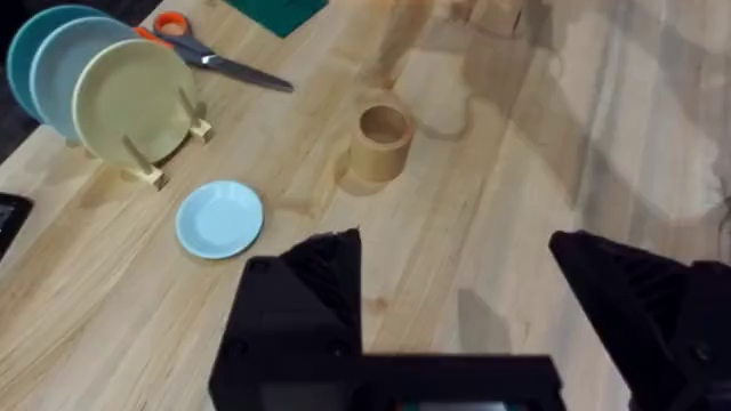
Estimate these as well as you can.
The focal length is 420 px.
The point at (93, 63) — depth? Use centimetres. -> 31.9 centimeters
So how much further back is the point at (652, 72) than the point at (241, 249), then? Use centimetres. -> 13.3 centimeters
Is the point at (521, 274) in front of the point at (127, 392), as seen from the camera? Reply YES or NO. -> NO
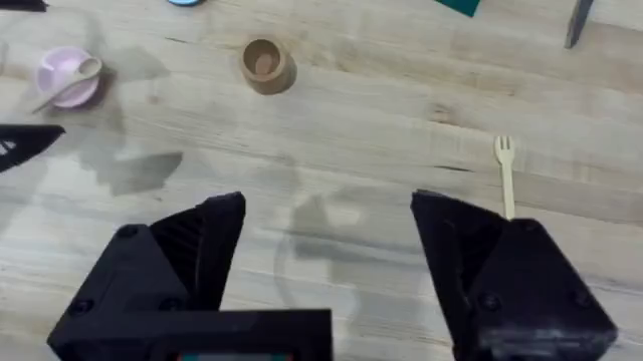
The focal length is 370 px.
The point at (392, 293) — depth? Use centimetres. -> 47.6 centimeters
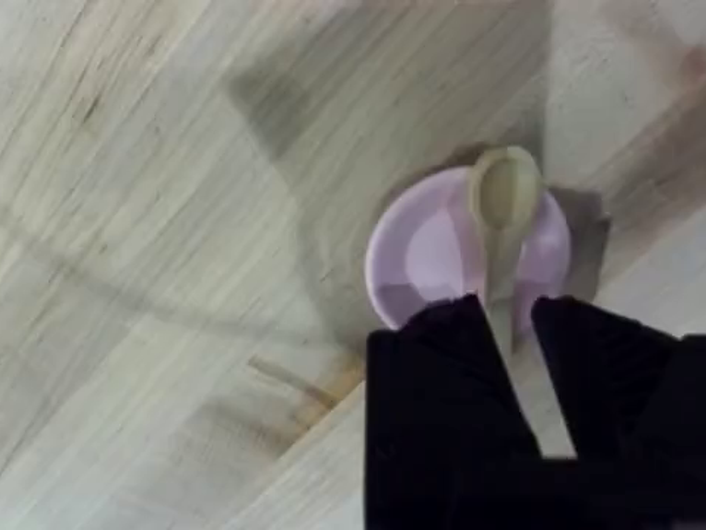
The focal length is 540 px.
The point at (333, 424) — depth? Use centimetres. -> 24.8 centimeters
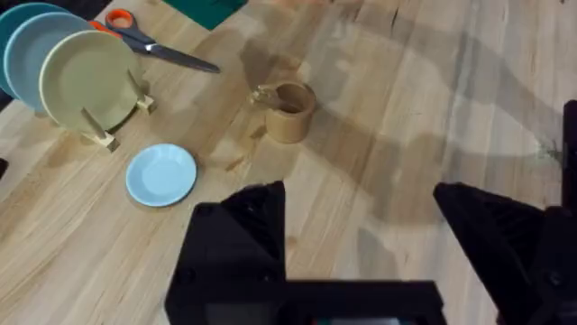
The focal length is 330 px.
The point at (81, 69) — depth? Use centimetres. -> 34.2 centimeters
